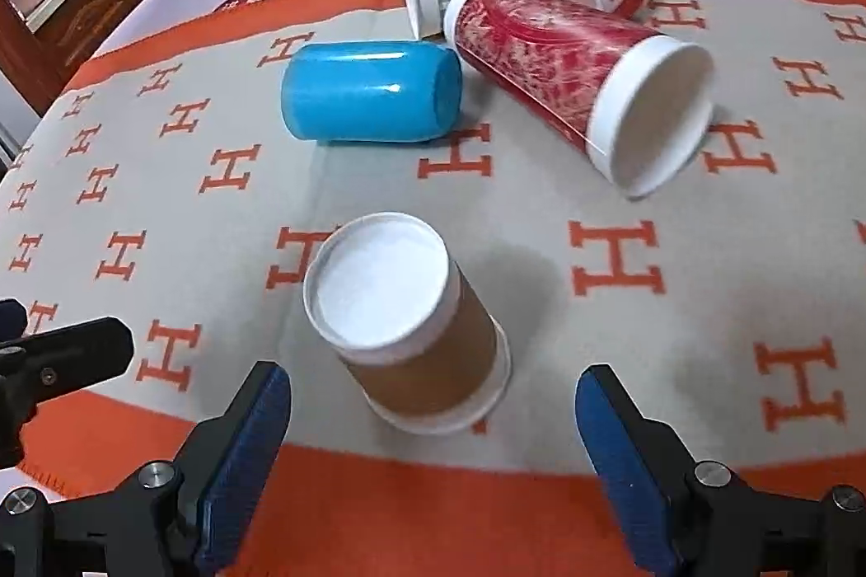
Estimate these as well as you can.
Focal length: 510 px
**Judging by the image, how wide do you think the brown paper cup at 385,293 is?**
~0.055 m

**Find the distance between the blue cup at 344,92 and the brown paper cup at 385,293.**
~0.177 m

